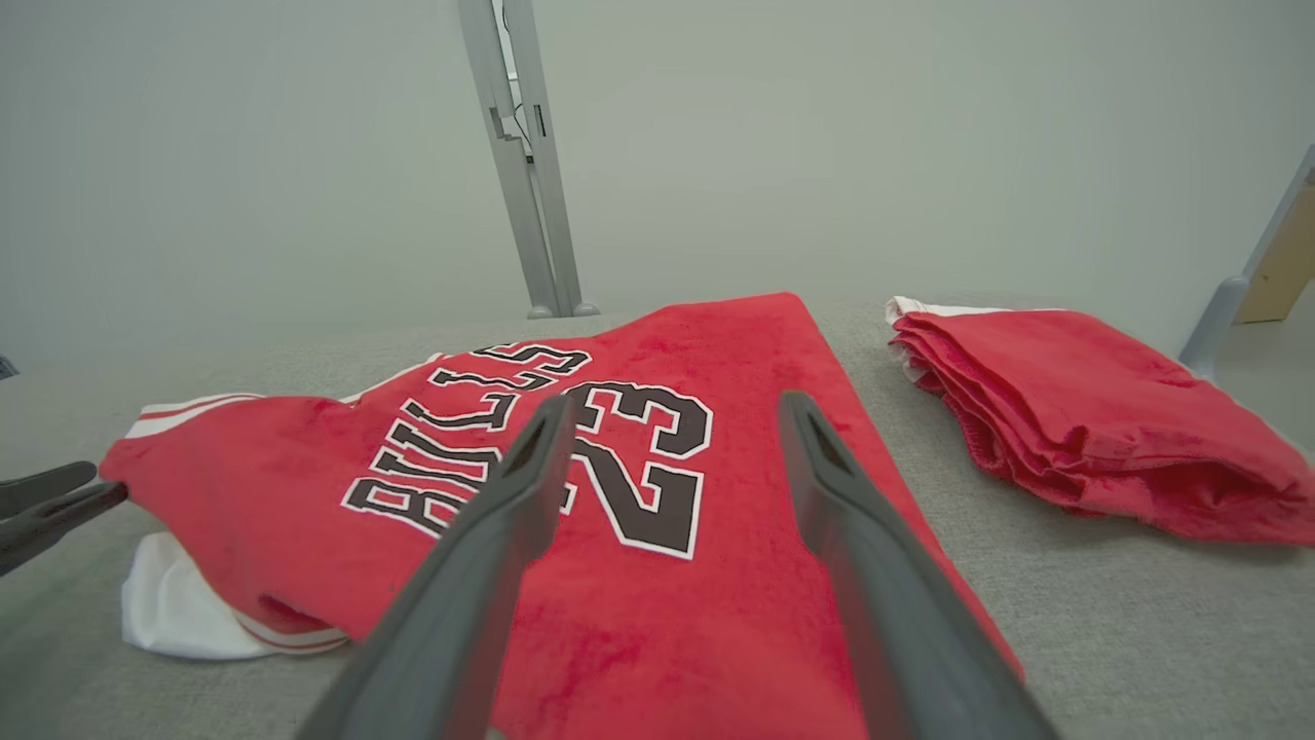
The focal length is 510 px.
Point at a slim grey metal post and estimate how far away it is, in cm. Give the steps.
Pixel: (524, 175)
Edge pixels: (495, 164), (556, 151)
Apparent size = √((556 - 495)² + (164 - 151)²) = 62 px
Actual size ≈ 7.9 cm
Distance = focal length × actual size / apparent size = 510 × 7.9 / 62 = 65.0 cm
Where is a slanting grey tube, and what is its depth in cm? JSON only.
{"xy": [1212, 323], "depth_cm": 69.8}
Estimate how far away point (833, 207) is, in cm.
64.8
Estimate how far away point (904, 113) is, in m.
0.587
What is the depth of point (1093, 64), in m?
0.550
